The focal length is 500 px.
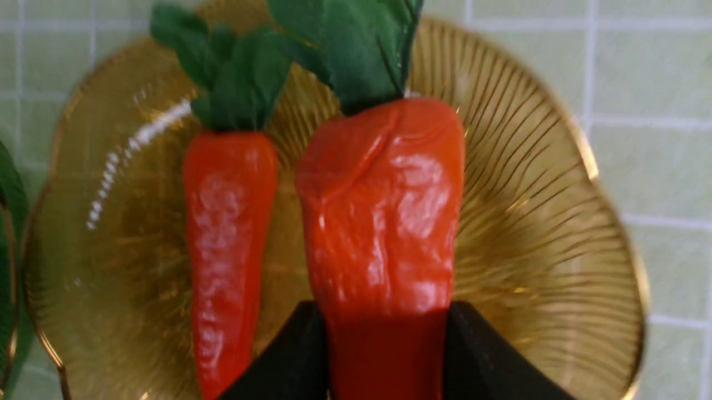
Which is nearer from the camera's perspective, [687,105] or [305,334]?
[305,334]

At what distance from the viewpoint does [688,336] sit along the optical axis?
0.604 feet

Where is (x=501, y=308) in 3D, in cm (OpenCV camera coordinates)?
(5.2, 3.9, 19.7)

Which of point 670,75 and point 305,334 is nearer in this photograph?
point 305,334

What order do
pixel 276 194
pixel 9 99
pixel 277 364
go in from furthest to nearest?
pixel 9 99, pixel 276 194, pixel 277 364

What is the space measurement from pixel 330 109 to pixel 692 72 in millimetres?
132

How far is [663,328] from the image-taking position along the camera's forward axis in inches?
7.33

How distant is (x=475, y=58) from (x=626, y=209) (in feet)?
0.260

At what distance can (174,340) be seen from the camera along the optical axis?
0.230 metres

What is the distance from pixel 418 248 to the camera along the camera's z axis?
0.102 meters

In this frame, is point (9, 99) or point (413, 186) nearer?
point (413, 186)

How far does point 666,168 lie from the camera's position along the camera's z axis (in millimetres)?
183

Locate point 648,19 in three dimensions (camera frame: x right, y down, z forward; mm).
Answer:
(101, -69, 182)

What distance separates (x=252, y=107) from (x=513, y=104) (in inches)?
3.70

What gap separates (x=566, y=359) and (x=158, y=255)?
17.5 centimetres

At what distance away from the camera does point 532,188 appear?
184 millimetres

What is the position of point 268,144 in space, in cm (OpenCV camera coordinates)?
(-3.7, -2.4, 18.9)

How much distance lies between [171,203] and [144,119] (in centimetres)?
3.8

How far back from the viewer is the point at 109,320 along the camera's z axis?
0.228 metres

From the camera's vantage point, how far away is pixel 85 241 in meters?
0.222

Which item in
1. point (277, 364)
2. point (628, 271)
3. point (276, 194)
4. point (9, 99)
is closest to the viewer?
point (277, 364)

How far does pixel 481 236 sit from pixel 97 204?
0.164 m

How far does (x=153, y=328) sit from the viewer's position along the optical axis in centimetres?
23.2
